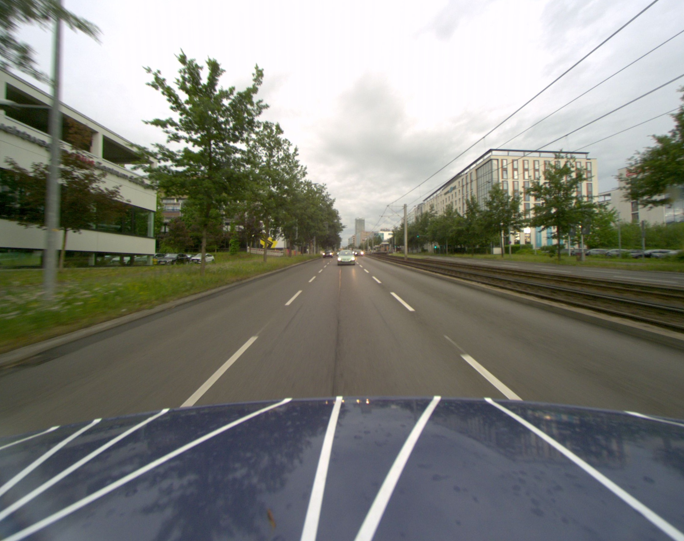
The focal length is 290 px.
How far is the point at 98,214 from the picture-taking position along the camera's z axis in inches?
573

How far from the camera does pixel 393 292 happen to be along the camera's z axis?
1092cm

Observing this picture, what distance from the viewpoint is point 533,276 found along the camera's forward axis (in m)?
16.4

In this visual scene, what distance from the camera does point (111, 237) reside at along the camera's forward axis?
2141cm

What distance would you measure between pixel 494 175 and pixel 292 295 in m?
74.7

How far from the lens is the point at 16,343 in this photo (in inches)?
198

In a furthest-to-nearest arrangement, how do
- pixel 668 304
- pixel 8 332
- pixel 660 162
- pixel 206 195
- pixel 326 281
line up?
pixel 660 162, pixel 326 281, pixel 206 195, pixel 668 304, pixel 8 332

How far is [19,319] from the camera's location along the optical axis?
5326 mm

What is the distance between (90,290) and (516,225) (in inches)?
1892

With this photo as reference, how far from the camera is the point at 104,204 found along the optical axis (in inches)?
580

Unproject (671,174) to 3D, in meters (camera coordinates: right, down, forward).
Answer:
(20.83, -6.09, 18.08)

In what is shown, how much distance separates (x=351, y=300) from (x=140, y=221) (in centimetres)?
4113

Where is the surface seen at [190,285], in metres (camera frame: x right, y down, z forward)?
(-5.53, 0.53, 10.59)

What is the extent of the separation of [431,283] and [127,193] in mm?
24407

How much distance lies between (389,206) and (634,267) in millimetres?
23877

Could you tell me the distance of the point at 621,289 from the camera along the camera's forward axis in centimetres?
1127

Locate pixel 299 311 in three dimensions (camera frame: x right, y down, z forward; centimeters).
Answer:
(-118, 111, 806)

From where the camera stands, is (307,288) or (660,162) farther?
(660,162)

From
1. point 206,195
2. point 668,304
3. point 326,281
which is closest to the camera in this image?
point 668,304

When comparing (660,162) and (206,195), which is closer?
(206,195)

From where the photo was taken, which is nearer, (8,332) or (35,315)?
(8,332)

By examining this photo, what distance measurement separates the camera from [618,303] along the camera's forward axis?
27.5 ft

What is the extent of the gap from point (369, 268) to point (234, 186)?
40.8ft
